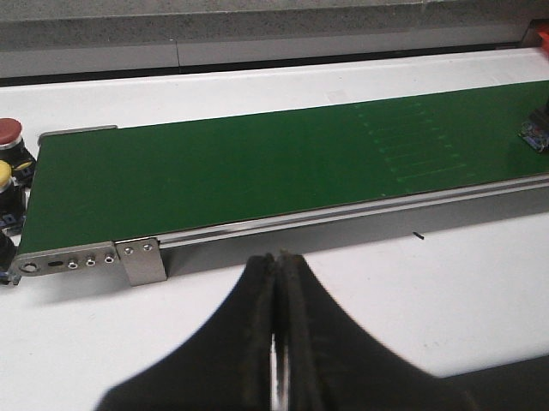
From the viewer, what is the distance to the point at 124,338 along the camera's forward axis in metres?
0.367

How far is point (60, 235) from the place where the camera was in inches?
13.98

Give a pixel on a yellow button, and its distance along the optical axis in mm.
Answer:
(4,171), 396 mm

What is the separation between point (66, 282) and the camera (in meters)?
0.400

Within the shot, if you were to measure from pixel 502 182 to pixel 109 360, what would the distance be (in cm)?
39.8

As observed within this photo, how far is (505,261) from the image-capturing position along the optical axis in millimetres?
436

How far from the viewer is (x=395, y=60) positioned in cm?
69.7

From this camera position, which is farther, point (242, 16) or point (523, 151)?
point (242, 16)

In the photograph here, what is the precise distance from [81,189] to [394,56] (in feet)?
1.763

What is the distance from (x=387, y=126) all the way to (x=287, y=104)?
0.585 ft

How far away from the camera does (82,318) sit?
1.239 ft

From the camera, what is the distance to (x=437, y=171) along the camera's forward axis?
1.391 feet

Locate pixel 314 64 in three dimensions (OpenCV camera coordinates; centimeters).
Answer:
(6.3, -19.8, 68.4)

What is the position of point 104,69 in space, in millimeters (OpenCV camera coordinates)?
(-251, -171, 621)

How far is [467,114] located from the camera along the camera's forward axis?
1.603 ft

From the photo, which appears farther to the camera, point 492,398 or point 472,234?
point 472,234

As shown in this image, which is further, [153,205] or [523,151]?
[523,151]

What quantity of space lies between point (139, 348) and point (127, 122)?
309 millimetres
